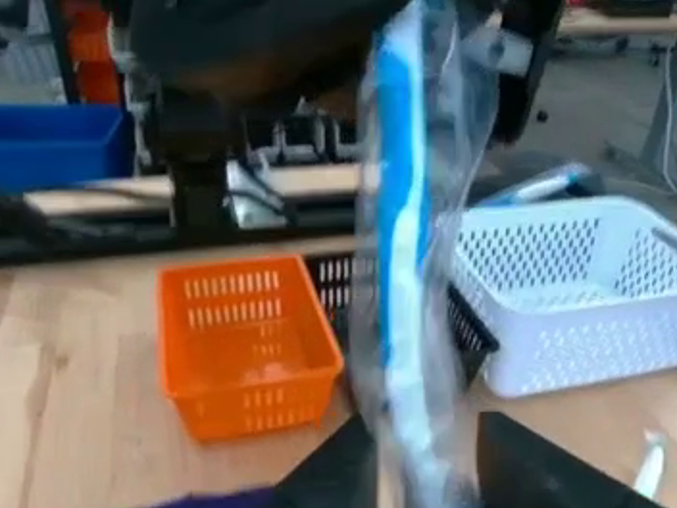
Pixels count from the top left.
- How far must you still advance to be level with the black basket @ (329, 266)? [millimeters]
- 409 millimetres
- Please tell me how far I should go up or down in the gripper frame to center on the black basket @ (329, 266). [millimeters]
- down: 77 millimetres
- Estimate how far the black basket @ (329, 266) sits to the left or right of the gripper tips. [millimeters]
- left: 40 millimetres
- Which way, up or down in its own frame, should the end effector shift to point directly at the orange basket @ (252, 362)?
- down
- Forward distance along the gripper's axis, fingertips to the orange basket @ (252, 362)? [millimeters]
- 347 millimetres
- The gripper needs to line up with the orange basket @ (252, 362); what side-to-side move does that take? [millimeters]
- left: 98 millimetres
